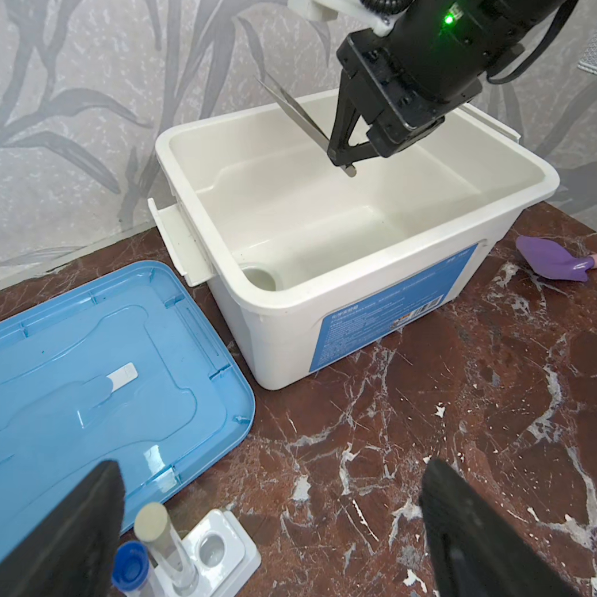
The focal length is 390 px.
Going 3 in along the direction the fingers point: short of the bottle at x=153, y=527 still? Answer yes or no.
No
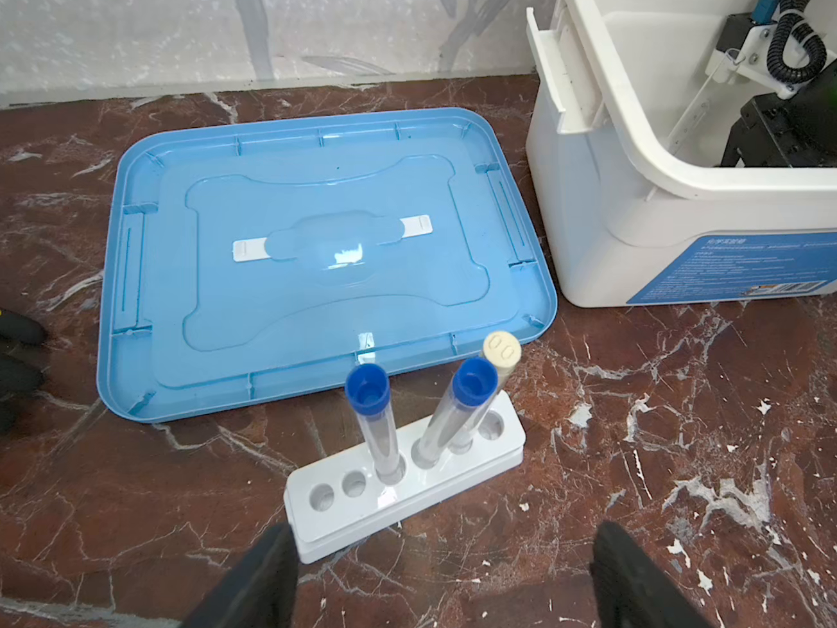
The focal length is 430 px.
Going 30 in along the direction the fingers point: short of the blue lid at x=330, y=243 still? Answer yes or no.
No
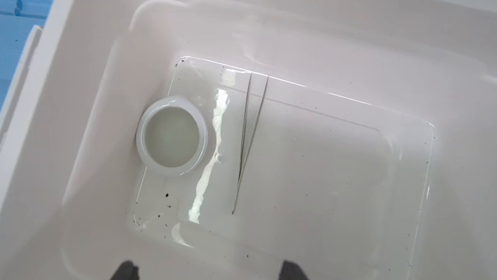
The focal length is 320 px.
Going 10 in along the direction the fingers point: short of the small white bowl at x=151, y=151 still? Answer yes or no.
No
